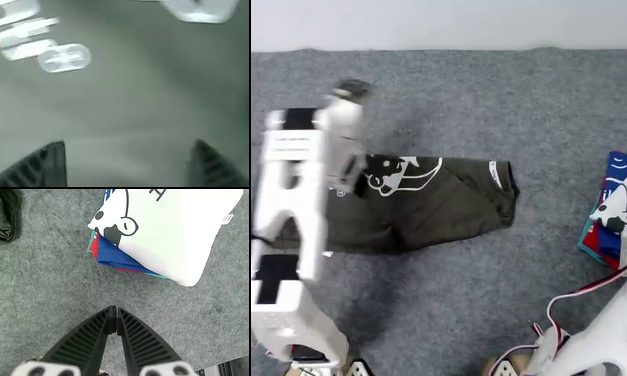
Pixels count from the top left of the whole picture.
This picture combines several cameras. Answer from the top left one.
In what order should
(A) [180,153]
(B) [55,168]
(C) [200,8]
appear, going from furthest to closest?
(A) [180,153], (C) [200,8], (B) [55,168]

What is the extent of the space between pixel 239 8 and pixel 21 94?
10.7 centimetres

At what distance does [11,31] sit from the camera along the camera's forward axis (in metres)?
0.181

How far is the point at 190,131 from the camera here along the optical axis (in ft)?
0.664

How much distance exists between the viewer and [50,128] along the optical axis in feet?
0.647

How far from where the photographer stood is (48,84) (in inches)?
7.48

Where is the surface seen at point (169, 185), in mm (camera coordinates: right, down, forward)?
(22, 47, 211)

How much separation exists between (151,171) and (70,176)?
0.041m

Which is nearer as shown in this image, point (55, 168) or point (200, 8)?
point (55, 168)

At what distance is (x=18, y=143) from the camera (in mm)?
199

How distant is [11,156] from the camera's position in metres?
0.201

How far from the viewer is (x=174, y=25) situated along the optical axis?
185 millimetres

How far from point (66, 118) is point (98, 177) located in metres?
0.036

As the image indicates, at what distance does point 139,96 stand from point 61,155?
0.077 metres

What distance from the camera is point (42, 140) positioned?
7.83 inches

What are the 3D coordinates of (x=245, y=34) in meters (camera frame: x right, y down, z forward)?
(0.054, -0.026, 0.189)
